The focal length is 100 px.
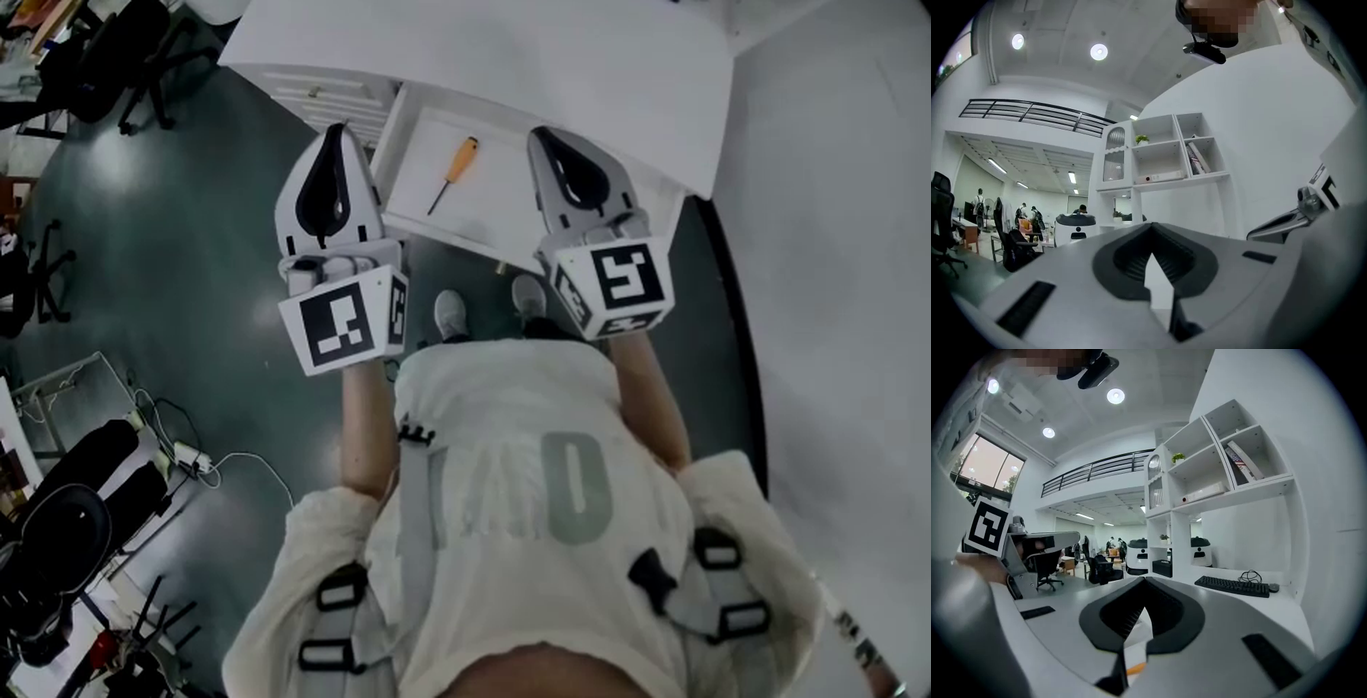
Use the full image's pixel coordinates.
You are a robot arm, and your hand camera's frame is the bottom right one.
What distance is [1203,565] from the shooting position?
130.4cm

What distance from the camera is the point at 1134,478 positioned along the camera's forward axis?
8.309 ft

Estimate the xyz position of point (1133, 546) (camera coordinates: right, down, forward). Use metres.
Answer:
(-0.195, 0.252, 1.469)

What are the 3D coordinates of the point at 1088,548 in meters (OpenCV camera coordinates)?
(-1.007, 0.324, 1.630)

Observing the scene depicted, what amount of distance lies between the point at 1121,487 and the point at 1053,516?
4376 millimetres

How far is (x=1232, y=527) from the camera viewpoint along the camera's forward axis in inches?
38.71

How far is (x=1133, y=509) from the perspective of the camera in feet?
14.19

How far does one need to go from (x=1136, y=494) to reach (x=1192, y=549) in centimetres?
273.7

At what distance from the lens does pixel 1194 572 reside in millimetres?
759

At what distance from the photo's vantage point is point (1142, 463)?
8.961 feet

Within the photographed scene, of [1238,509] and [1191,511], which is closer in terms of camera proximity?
[1191,511]

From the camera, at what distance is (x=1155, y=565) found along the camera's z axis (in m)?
0.87

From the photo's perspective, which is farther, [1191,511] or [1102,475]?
[1102,475]

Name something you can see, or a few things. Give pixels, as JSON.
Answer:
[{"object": "orange screwdriver handle", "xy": [1136, 668]}]

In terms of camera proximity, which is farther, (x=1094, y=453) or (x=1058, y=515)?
(x=1058, y=515)

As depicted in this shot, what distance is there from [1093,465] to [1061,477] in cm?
165.2

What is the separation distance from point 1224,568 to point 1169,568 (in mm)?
972

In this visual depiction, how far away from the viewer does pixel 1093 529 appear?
5.68 meters
